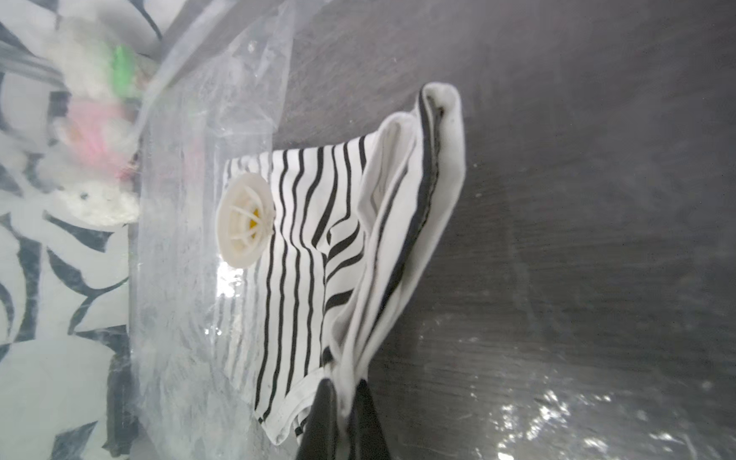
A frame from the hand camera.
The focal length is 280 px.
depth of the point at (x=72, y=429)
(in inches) 19.3
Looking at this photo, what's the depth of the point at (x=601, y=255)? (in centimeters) 11.4
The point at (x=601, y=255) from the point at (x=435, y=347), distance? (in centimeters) 8.4
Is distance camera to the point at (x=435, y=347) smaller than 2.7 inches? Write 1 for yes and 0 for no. 0
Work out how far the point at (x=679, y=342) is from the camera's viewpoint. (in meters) 0.101
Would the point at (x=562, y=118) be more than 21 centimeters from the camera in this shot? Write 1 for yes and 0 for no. 0
